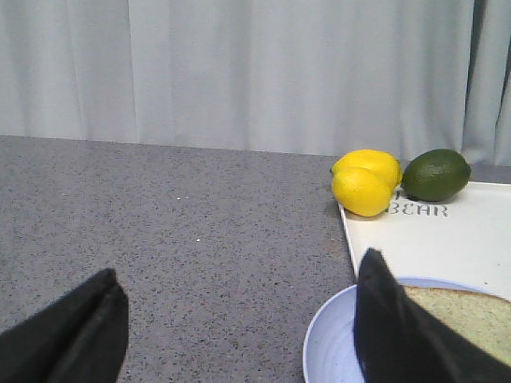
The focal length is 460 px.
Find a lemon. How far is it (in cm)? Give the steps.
Pixel: (361, 191)
Edges: (341, 170), (381, 210)
Size in the image = sqrt((381 - 341)**2 + (210 - 170)**2) = 57 px
Actual size ~ 6.9 cm
Distance from the camera = focal length * actual size / size in the image = 460 * 6.9 / 57 = 55.7 cm
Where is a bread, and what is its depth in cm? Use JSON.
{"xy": [510, 331], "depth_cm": 35.4}
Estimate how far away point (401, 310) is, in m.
0.09
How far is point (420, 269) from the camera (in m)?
0.49
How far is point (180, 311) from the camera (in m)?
0.41
